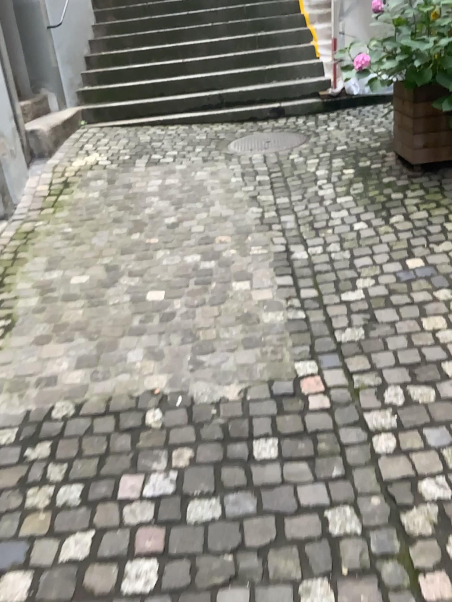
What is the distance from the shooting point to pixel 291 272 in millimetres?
2996

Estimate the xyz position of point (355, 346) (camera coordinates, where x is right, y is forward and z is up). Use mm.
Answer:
(523, 2392, -184)

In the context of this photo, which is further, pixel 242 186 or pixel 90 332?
pixel 242 186

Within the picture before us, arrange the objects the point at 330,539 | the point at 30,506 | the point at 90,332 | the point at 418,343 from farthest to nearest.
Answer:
the point at 90,332, the point at 418,343, the point at 30,506, the point at 330,539

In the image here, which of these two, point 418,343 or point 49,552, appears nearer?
point 49,552

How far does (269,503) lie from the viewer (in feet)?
5.77

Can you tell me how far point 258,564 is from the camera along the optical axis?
1592mm

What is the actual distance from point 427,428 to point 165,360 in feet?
3.45

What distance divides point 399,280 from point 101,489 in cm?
164

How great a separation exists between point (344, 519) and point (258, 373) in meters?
0.73

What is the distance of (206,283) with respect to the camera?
9.77ft

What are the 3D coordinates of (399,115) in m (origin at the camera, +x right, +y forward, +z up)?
(1.10, 3.71, 1.18)

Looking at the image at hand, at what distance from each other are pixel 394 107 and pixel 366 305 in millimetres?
1729

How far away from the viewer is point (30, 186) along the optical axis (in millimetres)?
4619

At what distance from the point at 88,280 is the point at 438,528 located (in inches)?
84.0

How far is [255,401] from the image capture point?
2.17 metres

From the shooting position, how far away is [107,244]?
354 centimetres

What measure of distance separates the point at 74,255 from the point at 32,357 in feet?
3.35

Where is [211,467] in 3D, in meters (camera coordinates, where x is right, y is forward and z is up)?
(-0.04, 1.90, -0.53)

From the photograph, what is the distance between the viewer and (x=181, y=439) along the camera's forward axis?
202 cm

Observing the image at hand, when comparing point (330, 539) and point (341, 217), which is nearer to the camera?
point (330, 539)

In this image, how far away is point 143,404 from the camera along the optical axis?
86.8 inches

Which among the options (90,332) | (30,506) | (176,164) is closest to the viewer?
(30,506)
